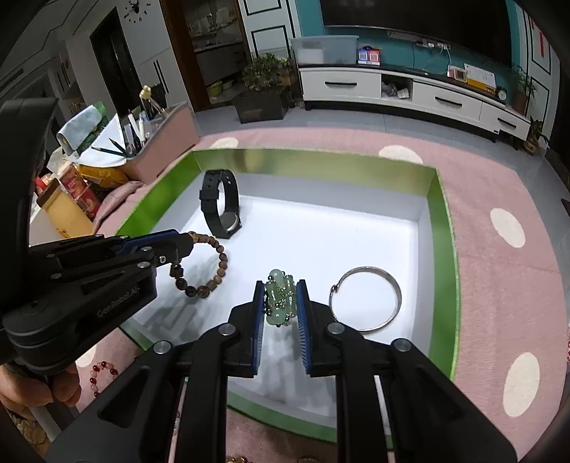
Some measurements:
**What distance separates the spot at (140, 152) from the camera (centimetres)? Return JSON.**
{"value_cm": 32.5}

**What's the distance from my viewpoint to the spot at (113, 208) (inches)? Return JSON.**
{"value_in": 13.1}

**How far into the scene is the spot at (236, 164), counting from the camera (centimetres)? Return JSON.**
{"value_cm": 24.1}

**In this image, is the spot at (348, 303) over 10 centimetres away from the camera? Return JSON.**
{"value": true}

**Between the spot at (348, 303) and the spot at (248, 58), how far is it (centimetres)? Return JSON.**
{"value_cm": 221.3}

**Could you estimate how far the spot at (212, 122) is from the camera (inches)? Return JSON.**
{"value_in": 71.3}

